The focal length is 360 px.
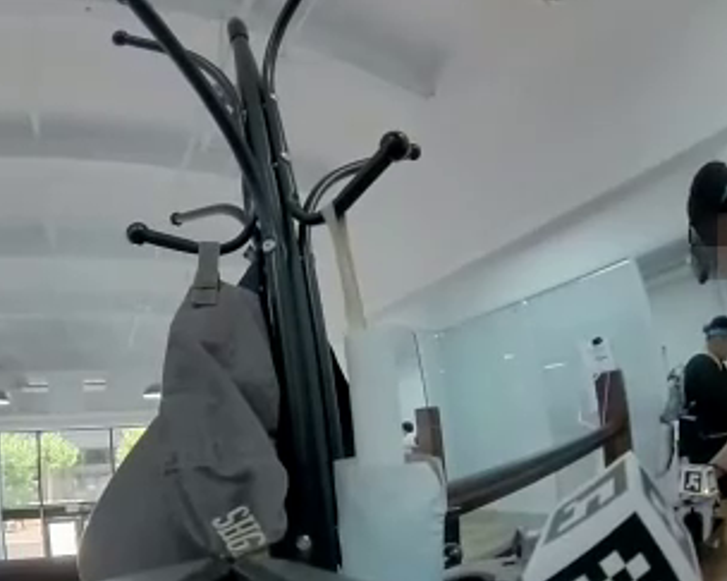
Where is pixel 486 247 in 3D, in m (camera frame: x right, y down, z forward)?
(0.841, -0.302, 2.637)

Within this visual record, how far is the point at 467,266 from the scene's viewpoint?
9.157 ft

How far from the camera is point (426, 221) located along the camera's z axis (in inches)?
118.32

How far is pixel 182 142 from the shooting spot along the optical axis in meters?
2.973

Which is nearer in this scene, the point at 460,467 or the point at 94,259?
the point at 94,259

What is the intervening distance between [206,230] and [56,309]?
94.04 inches

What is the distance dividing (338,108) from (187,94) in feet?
4.086

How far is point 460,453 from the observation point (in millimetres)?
4596

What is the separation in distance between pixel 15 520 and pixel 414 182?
21.402ft

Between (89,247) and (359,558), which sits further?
(89,247)

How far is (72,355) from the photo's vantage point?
13.922ft

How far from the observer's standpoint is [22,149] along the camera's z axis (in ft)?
6.950

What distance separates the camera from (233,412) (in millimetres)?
197

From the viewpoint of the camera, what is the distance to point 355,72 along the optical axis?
8.527 ft

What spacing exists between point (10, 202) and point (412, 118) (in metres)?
3.760

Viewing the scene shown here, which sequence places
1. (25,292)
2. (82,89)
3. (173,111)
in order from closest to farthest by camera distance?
(82,89)
(173,111)
(25,292)

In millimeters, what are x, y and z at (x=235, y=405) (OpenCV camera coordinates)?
(-74, 68, 200)

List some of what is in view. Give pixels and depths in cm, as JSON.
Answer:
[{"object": "coat stand", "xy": [290, 314], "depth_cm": 29.2}]
